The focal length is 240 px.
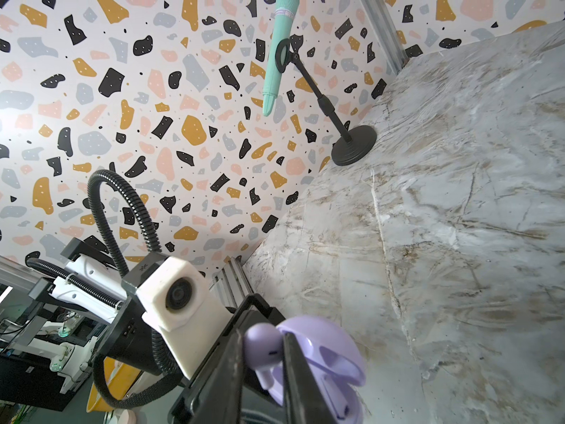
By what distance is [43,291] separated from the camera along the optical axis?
30.7 centimetres

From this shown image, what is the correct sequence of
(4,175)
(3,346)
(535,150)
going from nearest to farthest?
(535,150) → (4,175) → (3,346)

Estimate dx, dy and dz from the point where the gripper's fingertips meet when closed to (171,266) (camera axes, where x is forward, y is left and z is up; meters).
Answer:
(0.050, 0.062, 0.018)

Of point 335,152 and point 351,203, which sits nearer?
point 351,203

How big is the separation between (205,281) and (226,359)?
90 mm

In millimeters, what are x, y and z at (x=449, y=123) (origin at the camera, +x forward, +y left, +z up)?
(469, -308, 155)

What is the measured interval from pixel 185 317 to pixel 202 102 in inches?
21.07

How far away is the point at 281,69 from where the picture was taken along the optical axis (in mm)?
464

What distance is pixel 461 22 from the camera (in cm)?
56.0

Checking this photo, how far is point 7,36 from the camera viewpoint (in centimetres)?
39.5

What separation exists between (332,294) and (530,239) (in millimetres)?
256

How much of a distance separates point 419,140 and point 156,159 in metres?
0.58

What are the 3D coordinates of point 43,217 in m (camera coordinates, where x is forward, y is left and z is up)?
(0.485, 0.533, -0.011)

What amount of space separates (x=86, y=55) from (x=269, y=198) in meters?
0.51

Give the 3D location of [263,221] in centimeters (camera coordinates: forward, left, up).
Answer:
(71.6, 6.0, -2.8)

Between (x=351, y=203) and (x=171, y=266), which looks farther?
(x=351, y=203)

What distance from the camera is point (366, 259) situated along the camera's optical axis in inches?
16.36

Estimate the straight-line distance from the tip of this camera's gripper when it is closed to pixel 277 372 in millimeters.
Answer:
42

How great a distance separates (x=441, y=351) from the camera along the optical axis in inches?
11.33

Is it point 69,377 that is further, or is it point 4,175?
point 69,377

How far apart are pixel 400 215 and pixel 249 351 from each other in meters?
0.40

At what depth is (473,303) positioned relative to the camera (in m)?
0.29

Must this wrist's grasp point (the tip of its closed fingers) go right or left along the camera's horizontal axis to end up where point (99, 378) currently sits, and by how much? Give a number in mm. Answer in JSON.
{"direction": "left", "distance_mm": 145}

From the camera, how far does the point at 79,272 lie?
0.32 meters

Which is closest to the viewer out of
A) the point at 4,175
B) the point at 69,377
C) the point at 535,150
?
the point at 535,150

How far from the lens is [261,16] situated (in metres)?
0.56

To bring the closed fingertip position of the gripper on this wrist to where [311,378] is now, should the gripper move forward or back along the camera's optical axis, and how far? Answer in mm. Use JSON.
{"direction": "back", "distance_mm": 23}
